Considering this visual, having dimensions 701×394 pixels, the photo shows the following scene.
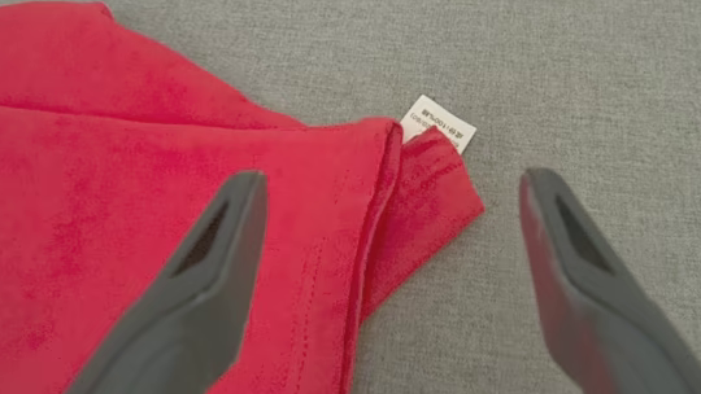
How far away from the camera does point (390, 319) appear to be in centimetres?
21.8

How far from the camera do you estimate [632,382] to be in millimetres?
69

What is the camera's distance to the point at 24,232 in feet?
0.788

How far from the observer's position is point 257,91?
0.265m

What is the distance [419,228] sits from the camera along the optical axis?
0.219m

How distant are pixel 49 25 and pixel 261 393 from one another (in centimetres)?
17.5

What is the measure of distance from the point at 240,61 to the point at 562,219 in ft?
0.676

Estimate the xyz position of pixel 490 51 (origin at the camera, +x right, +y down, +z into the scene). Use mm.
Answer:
(59, -61, 260)

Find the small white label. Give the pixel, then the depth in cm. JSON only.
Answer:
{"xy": [440, 123], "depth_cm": 23.6}

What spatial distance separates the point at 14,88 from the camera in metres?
0.260

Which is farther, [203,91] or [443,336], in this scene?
[203,91]

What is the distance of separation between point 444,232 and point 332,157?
4.6 centimetres

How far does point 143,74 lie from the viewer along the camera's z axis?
258 millimetres

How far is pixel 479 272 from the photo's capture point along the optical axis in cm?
22.0

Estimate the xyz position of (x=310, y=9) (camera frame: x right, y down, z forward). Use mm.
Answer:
(-18, -85, 284)

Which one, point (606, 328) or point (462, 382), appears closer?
point (606, 328)

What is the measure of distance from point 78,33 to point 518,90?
18.1 cm

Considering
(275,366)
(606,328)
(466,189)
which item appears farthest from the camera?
(466,189)
